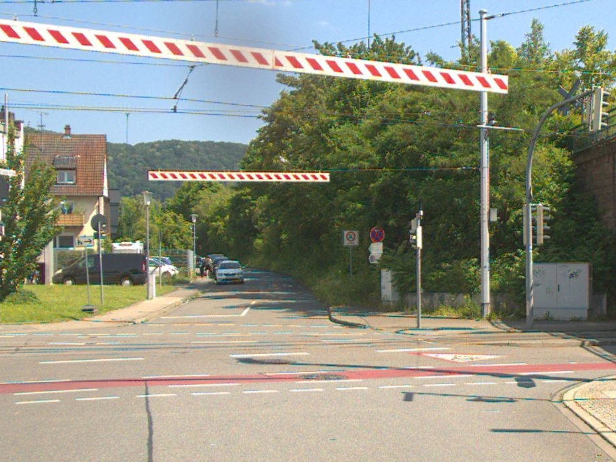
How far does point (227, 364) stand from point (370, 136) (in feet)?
82.2

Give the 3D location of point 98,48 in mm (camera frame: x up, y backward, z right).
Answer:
(2178, -14009, -2609)

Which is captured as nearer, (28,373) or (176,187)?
(28,373)

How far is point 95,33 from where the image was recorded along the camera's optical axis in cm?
1398

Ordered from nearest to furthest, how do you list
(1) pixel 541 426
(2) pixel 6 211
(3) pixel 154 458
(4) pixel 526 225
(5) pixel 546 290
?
(3) pixel 154 458, (1) pixel 541 426, (4) pixel 526 225, (5) pixel 546 290, (2) pixel 6 211

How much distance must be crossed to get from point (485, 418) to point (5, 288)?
28510mm

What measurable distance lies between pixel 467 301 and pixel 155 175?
35.9ft

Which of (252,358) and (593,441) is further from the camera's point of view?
(252,358)

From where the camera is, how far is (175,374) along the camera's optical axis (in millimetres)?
16606

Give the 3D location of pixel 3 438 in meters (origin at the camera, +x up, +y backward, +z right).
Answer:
(-1.89, -10.53, -2.88)

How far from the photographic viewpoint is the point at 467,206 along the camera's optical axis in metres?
35.7

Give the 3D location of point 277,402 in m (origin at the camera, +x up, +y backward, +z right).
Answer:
(-2.03, -13.34, -0.37)

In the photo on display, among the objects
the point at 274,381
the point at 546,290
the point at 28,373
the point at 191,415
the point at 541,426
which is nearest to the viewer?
the point at 541,426

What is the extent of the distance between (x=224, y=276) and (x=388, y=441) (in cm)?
6187

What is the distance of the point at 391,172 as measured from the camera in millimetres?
40707

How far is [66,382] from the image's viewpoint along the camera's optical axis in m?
15.6

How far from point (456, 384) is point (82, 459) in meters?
7.60

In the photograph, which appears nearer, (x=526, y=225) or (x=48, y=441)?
(x=48, y=441)

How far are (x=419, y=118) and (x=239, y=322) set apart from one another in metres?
9.54

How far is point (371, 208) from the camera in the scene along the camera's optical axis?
40852 mm

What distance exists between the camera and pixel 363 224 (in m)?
42.5

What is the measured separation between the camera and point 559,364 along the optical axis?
18944 mm

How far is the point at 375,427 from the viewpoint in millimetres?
11279
